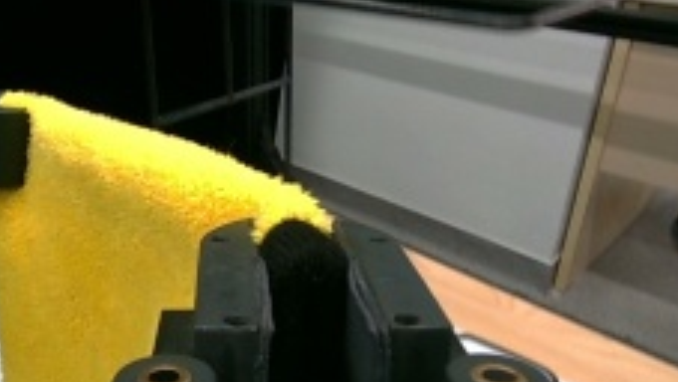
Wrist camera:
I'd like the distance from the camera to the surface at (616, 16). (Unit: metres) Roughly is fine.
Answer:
It's about 1.04 metres away.
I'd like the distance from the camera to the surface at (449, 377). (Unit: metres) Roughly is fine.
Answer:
It's about 0.07 metres away.
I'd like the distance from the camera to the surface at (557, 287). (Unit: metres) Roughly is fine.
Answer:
It's about 1.61 metres away.
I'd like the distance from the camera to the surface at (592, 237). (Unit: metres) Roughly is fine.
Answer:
It's about 1.66 metres away.
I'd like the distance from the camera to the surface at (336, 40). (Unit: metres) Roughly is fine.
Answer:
It's about 1.81 metres away.
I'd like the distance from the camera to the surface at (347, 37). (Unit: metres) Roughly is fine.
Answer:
It's about 1.77 metres away.
